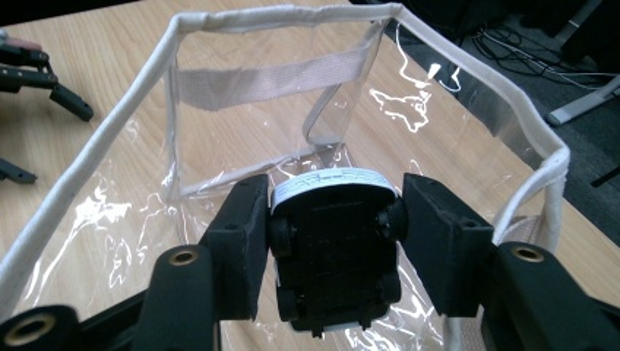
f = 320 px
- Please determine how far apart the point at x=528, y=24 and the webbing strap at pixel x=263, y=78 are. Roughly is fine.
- 2.07 meters.
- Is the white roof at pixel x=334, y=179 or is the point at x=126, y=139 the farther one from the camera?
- The point at x=126, y=139.
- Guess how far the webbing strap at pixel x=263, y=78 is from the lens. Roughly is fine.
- 0.23 meters.
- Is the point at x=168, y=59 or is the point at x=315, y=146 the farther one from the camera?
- The point at x=315, y=146.
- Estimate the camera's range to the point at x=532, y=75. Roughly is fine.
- 1.50 meters.
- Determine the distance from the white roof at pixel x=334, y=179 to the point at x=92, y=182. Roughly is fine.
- 0.31 meters.
